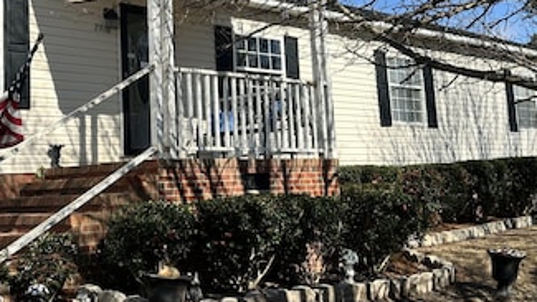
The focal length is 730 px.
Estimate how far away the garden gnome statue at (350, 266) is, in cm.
705.1
